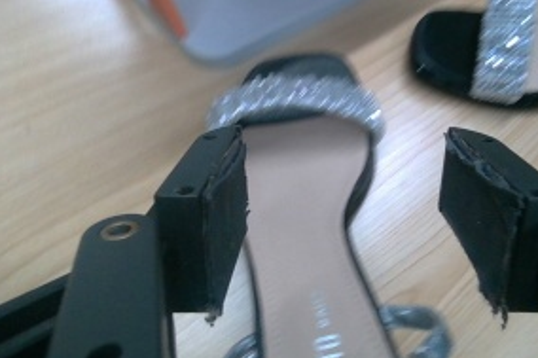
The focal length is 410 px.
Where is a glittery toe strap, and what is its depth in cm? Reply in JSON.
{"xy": [508, 17], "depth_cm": 26.5}
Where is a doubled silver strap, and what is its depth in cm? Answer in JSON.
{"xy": [400, 317], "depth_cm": 16.5}
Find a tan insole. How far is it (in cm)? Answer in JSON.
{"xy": [324, 340], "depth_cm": 15.4}
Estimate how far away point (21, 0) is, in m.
0.297
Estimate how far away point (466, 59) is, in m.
0.279
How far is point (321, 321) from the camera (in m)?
0.160
